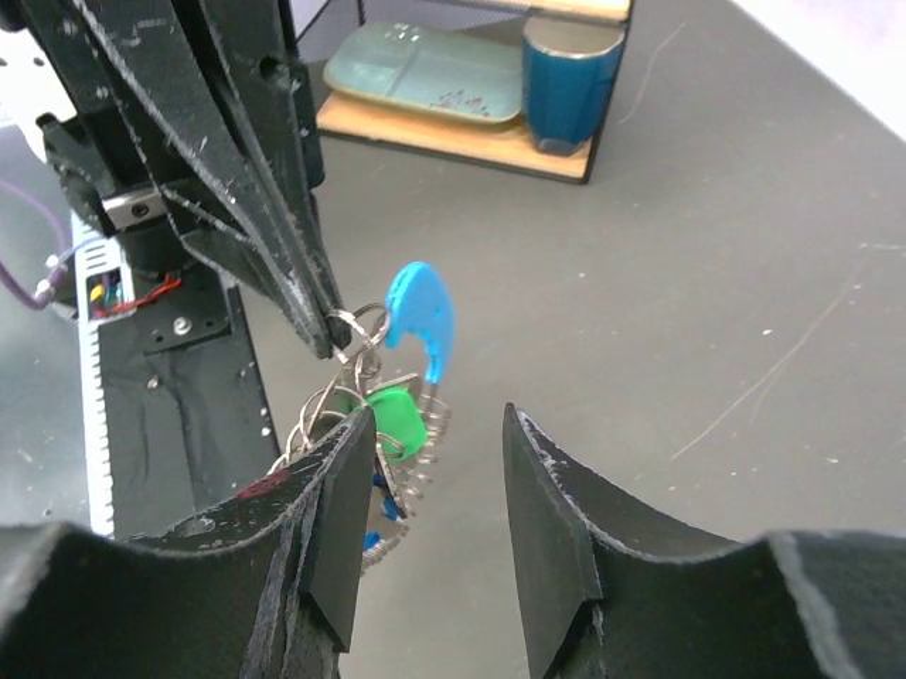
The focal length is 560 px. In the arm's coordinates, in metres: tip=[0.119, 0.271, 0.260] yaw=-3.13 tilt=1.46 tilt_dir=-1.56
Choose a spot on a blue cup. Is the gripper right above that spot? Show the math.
Blue cup: at (571, 57)
Where the gripper would land: (436, 589)
Error right in the image ~ 0.103 m
Error up in the image ~ 0.375 m
Image right, in the arm's axes = (cos(yaw), sin(yaw)) = (cos(-3.13), sin(-3.13)) = (-1.000, -0.012)
Image up, in the arm's axes = (-sin(yaw), cos(yaw)) = (0.012, -1.000)
Move = error right * image right + error up * image up = 0.103 * (-1.000, -0.012) + 0.375 * (0.012, -1.000) = (-0.098, -0.376) m
New position = tip + move = (0.119, 0.271) + (-0.098, -0.376) = (0.021, -0.105) m
Distance to move = sqrt((-0.098)**2 + (-0.376)**2) = 0.389 m
Lined up (within 0.02 m)? 0.389 >= 0.02, so no
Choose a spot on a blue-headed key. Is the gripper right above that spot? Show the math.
Blue-headed key: at (419, 304)
Where the gripper would land: (436, 589)
Error right in the image ~ -0.007 m
Error up in the image ~ 0.060 m
Image right, in the arm's axes = (cos(yaw), sin(yaw)) = (cos(-3.13), sin(-3.13)) = (-1.000, -0.012)
Image up, in the arm's axes = (-sin(yaw), cos(yaw)) = (0.012, -1.000)
Move = error right * image right + error up * image up = -0.007 * (-1.000, -0.012) + 0.060 * (0.012, -1.000) = (0.008, -0.060) m
New position = tip + move = (0.119, 0.271) + (0.008, -0.060) = (0.127, 0.211) m
Distance to move = sqrt(0.008**2 + (-0.060)**2) = 0.061 m
Lined up (within 0.02 m)? 0.061 >= 0.02, so no
